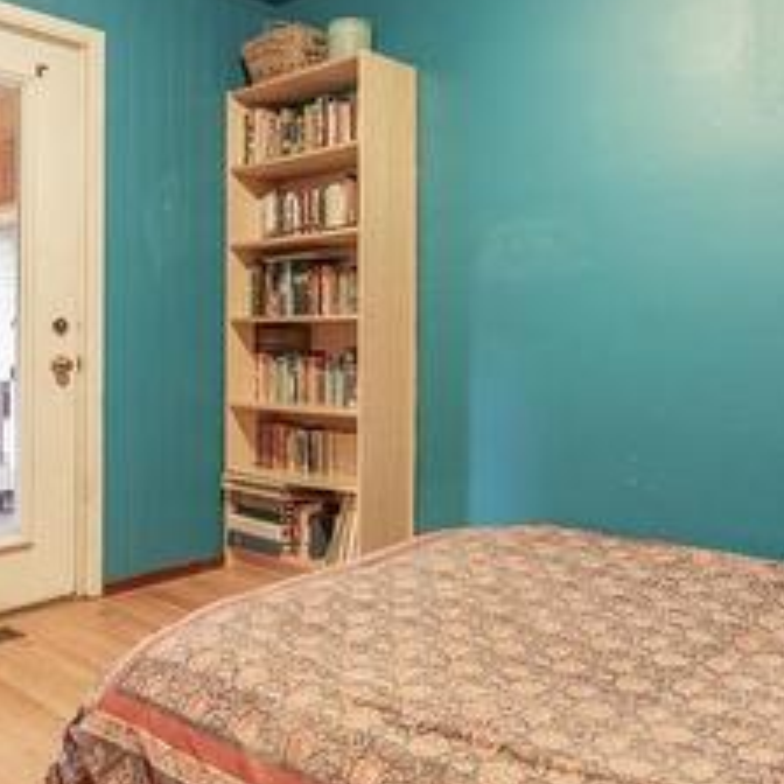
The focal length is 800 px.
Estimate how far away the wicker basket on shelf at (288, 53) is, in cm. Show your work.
Edges: (240, 62), (325, 35)
Real span ≈ 35.5 cm
Span in pixels = √((325 - 240)² + (62 - 35)²) = 89 px
Distance = focal length · real span / span in pixels = 800 · 35.5 / 89 = 319.1 cm
